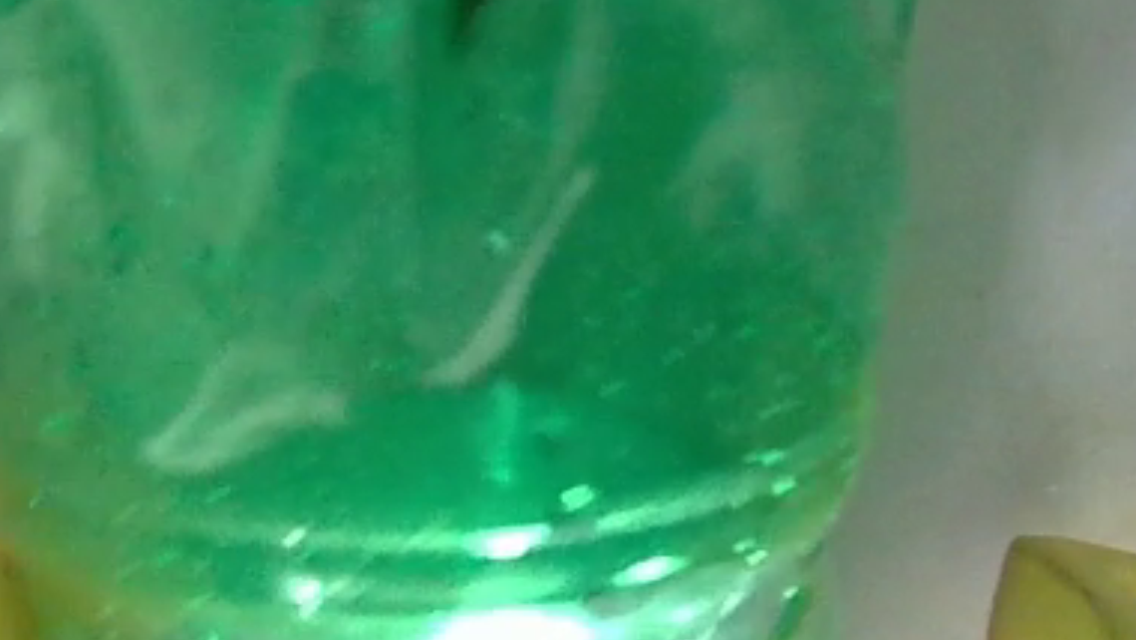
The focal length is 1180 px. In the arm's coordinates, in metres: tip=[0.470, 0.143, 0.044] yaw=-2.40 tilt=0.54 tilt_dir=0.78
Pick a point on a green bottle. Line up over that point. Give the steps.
Green bottle: pixel (387, 189)
Going straight down, the gripper lands at: (528, 593)
Error right in the image ≈ 0.002 m
Error up in the image ≈ 0.045 m
Image right, in the arm's axes = (cos(yaw), sin(yaw)) = (cos(-2.40), sin(-2.40)) = (-0.737, -0.675)
Image up, in the arm's axes = (-sin(yaw), cos(yaw)) = (0.675, -0.737)
Move = error right · image right + error up · image up = 0.002 · (-0.737, -0.675) + 0.045 · (0.675, -0.737) = (0.029, -0.035) m
New position = tip + move = (0.470, 0.143) + (0.029, -0.035) = (0.499, 0.108) m
Distance to move = √(0.029² + (-0.035)²) = 0.045 m
Lined up before the move (within 0.02 m)? 0.045 ≥ 0.02, so no
